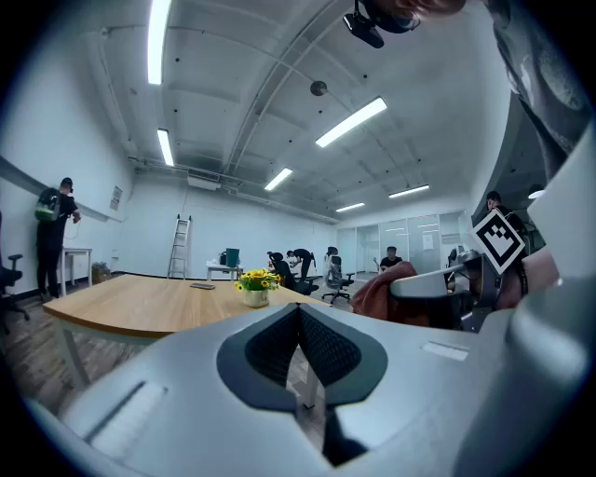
Which is nearer to the camera, would you say: the surface at 300,129 or the surface at 417,258?
Answer:
the surface at 300,129
The surface at 326,111 is how far from the camera?
Answer:
2.22 meters
Between the surface at 345,162 and the surface at 226,116, which is further from where the shot was taken?
Answer:
the surface at 345,162
Determine whether the surface at 393,129 or the surface at 402,217 is closer to the camera.
Answer:
the surface at 393,129
What's the straight distance from the surface at 393,129 over to the surface at 402,217?
Answer:
3.39 meters
What's the spatial distance between the surface at 326,111 and the surface at 417,258?
Answer:
5.15 meters
What is the true 3D distance from the surface at 300,129 to the surface at 226,116?
Answer:
1.61 meters
